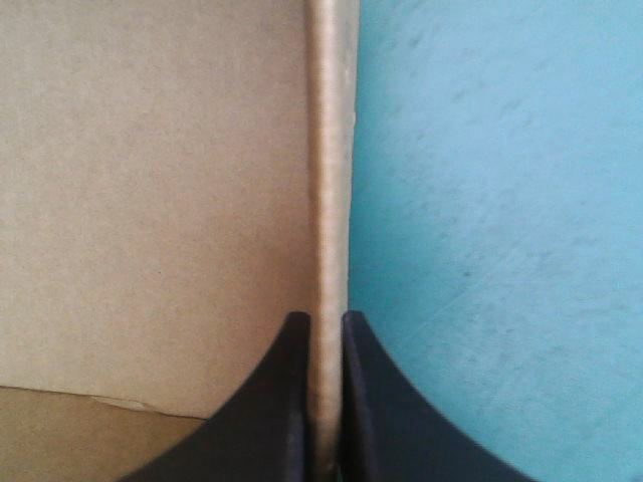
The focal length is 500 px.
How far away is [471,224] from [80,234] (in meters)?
0.178

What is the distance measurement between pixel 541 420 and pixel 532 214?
0.302 ft

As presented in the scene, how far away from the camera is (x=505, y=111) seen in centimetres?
21.5

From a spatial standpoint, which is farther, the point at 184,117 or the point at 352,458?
the point at 184,117

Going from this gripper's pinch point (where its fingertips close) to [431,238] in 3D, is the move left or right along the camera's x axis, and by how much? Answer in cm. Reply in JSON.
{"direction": "right", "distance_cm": 4.9}

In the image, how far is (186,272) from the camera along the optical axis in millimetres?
226

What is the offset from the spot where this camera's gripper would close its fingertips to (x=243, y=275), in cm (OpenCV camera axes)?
(-3.6, -0.6, 10.0)

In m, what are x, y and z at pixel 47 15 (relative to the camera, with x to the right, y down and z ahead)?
(-0.120, -0.089, 0.220)

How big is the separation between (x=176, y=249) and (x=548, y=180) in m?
0.167

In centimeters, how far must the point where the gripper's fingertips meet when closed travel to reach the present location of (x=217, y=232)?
11.4

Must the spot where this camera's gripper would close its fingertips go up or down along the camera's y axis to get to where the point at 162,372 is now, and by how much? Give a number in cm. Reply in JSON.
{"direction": "down", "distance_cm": 4.0}

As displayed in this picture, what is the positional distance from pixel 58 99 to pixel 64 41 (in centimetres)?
2.6

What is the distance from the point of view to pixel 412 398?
3.25 inches

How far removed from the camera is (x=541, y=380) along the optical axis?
222mm

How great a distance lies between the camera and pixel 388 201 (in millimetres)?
224

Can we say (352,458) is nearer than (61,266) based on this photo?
Yes

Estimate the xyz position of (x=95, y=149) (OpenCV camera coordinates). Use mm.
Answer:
(-101, -31, 225)

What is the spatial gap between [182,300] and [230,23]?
0.124 meters

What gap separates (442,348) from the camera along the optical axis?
22.5cm

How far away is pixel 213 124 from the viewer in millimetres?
217

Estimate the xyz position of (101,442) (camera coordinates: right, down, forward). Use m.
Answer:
(-0.091, 0.093, 0.208)

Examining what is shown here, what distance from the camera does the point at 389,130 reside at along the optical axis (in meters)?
0.221

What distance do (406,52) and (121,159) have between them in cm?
13.5

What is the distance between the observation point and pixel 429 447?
68 millimetres

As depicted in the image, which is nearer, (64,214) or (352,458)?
(352,458)
